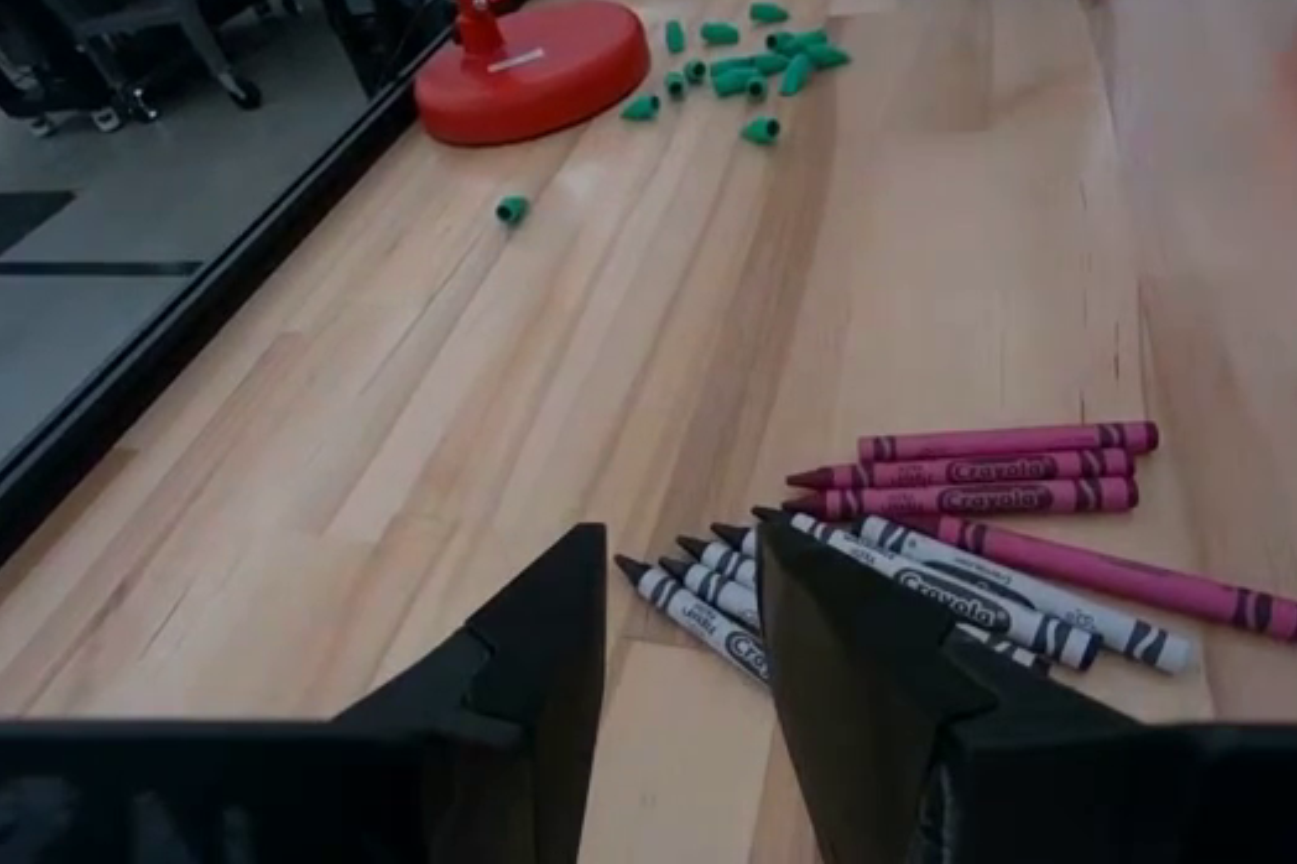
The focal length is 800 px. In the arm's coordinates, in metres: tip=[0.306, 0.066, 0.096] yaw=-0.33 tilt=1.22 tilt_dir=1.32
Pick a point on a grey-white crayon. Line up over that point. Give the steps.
Grey-white crayon: at (1127, 632)
Going straight down, the gripper lands at: (772, 854)
Offset right in the picture ≈ 0.089 m
Offset up in the picture ≈ 0.038 m
Picture right, in the arm's axes = (cos(yaw), sin(yaw)) = (cos(-0.33), sin(-0.33)) = (0.946, -0.324)
Picture up, in the arm's axes = (-sin(yaw), cos(yaw)) = (0.324, 0.946)
Move = offset right × picture right + offset up × picture up = 0.089 × (0.946, -0.324) + 0.038 × (0.324, 0.946) = (0.097, 0.007) m
New position = tip + move = (0.306, 0.066) + (0.097, 0.007) = (0.403, 0.073) m
Distance to move = √(0.097² + 0.007²) = 0.097 m
Already lined up (within 0.02 m)? 0.097 ≥ 0.02, so no
